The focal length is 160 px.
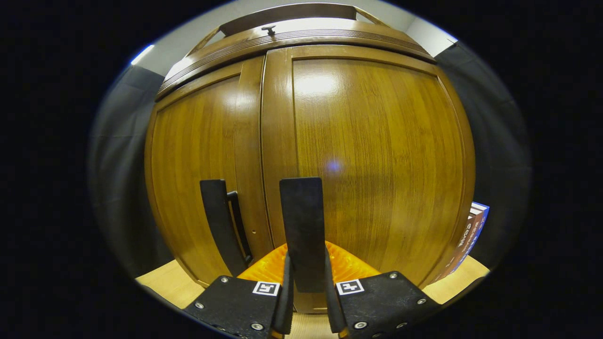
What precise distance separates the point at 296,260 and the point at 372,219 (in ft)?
0.297

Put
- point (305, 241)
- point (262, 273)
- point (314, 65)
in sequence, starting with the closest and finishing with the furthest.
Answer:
point (262, 273)
point (305, 241)
point (314, 65)

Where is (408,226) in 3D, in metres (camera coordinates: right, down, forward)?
(0.124, 0.071, 0.135)

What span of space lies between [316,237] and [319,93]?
15.6cm

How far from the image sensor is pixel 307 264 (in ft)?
0.342

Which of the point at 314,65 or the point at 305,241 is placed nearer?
the point at 305,241

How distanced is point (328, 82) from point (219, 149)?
0.150 meters

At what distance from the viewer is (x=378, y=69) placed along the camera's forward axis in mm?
124

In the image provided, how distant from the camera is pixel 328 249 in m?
0.115

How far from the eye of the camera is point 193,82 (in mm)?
154

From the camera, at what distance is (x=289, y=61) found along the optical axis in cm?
13.3

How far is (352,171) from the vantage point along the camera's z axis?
0.461ft

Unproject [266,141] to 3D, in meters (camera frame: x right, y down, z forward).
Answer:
(-0.036, -0.036, 0.143)

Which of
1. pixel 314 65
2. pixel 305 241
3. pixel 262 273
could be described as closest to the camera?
pixel 262 273

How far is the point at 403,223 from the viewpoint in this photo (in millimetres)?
136

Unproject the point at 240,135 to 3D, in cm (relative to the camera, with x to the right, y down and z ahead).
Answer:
(-6.7, -4.5, 14.6)

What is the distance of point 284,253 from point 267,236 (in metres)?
0.041

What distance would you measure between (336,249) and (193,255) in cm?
25.6

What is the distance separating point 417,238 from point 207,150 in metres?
0.294

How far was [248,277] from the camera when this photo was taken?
0.241ft

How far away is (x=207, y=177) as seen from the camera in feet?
0.521

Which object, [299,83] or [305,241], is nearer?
[305,241]

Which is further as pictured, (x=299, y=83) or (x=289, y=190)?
(x=299, y=83)
